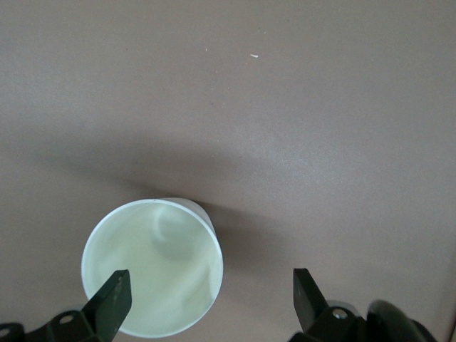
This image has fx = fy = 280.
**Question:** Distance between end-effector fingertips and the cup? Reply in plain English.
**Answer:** Around 7.8 cm, I'd say.

